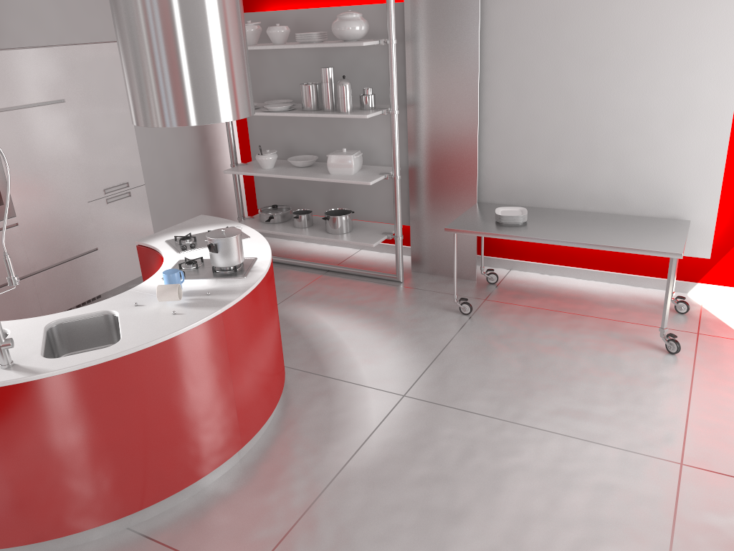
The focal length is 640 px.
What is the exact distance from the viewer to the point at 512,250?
5514 millimetres

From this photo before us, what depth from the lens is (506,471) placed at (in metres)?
3.12

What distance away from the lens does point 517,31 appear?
457 cm

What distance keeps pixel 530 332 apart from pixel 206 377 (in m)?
2.42

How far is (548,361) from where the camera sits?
4.07m

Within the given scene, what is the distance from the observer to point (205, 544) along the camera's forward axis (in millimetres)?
2783

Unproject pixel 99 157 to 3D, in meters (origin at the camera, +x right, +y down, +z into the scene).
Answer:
(-2.14, -0.94, 5.08)

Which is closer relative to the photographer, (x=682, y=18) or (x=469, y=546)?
(x=469, y=546)

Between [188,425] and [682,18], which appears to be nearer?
[188,425]

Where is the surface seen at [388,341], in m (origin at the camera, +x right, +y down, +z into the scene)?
(0.15, 0.46, 4.45)

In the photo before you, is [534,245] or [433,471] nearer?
[433,471]

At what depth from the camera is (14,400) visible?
8.11 ft

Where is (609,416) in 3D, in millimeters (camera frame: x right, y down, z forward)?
(1336, 776, 3500)

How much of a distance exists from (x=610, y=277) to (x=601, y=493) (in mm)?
2584

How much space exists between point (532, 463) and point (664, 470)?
617mm

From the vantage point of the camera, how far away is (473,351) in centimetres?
425

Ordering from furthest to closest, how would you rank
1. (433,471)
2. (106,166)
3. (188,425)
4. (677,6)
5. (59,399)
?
1. (106,166)
2. (677,6)
3. (433,471)
4. (188,425)
5. (59,399)

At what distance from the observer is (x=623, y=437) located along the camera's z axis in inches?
131

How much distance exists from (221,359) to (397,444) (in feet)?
3.44

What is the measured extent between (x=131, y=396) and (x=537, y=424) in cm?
210

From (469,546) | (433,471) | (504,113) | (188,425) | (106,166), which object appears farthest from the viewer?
(106,166)

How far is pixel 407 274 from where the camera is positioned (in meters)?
5.58

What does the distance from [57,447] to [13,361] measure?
0.39 meters
